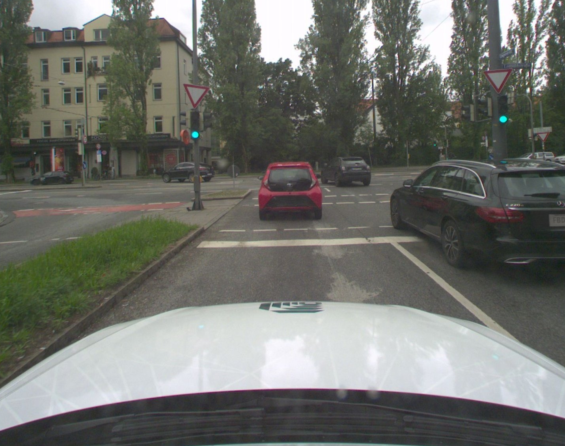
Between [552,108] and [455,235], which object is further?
[552,108]

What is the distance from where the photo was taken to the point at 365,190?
56.5ft

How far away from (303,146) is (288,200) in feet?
134

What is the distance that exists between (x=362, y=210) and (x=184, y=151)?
44.6 m

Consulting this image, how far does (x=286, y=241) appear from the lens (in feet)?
24.0

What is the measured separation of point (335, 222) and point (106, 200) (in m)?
12.4

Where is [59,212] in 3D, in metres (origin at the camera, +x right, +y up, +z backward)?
(-7.71, 0.39, -13.42)

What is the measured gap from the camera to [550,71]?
162 ft

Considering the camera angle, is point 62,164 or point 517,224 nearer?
point 517,224

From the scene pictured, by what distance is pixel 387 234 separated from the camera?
7545mm

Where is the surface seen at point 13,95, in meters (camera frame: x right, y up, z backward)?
(-36.29, 16.82, -49.74)

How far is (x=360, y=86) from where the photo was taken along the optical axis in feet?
131

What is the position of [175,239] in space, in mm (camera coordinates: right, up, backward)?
(-1883, -262, -6893)

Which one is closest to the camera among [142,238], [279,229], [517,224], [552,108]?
[517,224]

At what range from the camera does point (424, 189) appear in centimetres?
674

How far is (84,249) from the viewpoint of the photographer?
17.2 ft

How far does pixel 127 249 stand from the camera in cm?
535

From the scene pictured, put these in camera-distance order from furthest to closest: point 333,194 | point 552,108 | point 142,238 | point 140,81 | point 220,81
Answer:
1. point 552,108
2. point 220,81
3. point 140,81
4. point 333,194
5. point 142,238

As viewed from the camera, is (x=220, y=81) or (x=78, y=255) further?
(x=220, y=81)

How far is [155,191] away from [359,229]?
634 inches

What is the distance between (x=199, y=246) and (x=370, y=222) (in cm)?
411

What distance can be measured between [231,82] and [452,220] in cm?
3922

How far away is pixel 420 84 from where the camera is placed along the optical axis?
4399 centimetres
